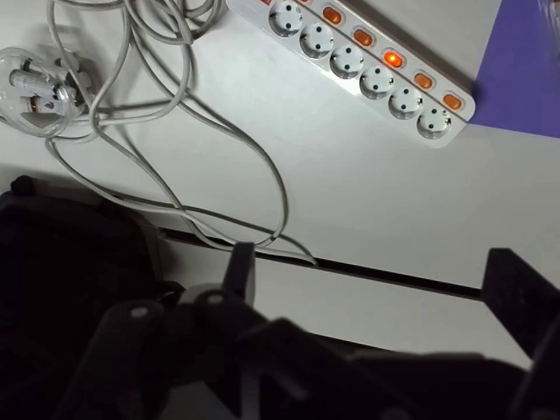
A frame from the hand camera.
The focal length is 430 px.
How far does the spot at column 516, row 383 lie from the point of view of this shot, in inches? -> I'd say 3.4 inches.
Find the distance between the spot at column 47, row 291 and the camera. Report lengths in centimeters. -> The depth is 61.6 centimeters.
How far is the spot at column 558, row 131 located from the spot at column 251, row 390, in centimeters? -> Around 56.1 centimeters.
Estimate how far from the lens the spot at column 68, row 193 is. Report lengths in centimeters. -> The depth is 74.9 centimeters.
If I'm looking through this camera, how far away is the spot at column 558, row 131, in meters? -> Looks like 0.516 meters.
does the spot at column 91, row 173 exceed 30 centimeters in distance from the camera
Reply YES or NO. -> YES
